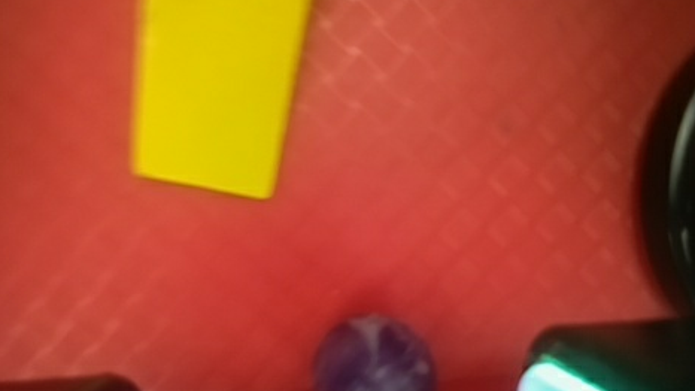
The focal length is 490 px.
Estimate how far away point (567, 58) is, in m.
0.109
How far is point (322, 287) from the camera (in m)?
0.112
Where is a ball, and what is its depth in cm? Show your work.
Location: (375, 372)
Edge pixels: (315, 379), (434, 379)
Size in the image = 434 - 315 = 119 px
Real size ≈ 2.3 cm
Depth = focal length · real size / size in the image = 490 · 2.3 / 119 = 9.5 cm
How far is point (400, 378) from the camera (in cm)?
9.1
